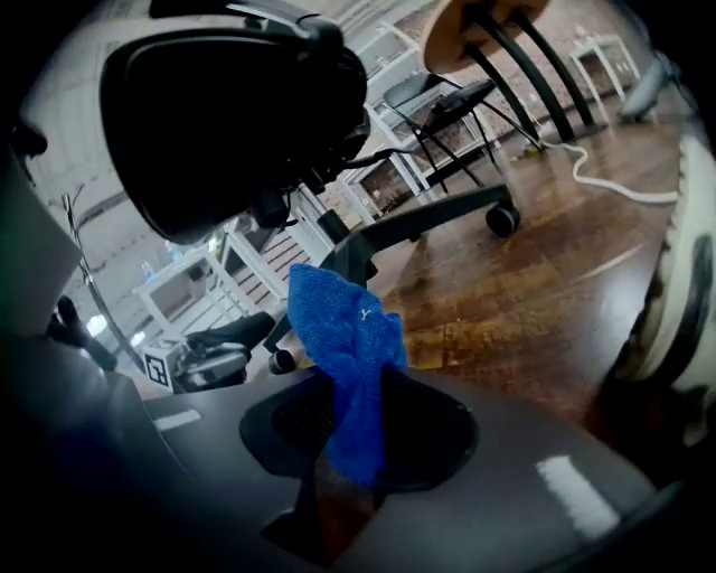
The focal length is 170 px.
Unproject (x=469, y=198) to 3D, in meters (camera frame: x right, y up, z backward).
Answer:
(0.195, 0.151, -0.253)

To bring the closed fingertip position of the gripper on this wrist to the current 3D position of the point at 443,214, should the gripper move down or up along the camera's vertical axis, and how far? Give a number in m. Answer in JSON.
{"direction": "up", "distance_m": 0.180}

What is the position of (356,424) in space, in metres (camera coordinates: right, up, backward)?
(-0.002, -0.078, -0.078)

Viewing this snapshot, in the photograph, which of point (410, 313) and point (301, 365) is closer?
point (410, 313)

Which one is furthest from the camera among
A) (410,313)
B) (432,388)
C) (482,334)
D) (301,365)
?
(301,365)

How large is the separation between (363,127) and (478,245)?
41.7 centimetres

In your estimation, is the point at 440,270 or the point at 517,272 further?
the point at 440,270

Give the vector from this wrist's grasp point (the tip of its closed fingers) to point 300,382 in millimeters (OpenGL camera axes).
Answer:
(-20, 8, 38)

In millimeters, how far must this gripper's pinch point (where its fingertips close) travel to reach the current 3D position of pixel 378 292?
352

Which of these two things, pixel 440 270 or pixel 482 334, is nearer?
pixel 482 334

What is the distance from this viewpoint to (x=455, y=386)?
0.059 metres

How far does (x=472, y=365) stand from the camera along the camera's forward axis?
15.1cm

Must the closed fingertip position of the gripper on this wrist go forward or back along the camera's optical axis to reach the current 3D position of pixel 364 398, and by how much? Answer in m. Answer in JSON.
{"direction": "back", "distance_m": 0.022}

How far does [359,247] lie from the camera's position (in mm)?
337

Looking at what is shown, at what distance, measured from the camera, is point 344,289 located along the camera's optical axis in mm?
108

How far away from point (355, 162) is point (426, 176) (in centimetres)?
190.5

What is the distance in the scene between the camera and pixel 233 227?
0.974 metres

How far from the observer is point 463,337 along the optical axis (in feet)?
0.613

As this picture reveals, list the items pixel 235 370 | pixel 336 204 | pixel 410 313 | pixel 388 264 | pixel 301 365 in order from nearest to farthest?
pixel 235 370, pixel 410 313, pixel 301 365, pixel 388 264, pixel 336 204

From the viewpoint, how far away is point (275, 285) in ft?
3.758

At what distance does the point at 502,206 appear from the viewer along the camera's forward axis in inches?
9.45

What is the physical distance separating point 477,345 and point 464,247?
0.831 ft

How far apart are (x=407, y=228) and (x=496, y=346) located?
24.8cm

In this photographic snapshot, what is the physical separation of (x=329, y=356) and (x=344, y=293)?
0.039 metres

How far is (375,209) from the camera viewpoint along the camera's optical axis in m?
2.665

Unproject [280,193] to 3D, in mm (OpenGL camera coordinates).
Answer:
(-157, 177, -292)

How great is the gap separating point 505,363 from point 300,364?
0.428m
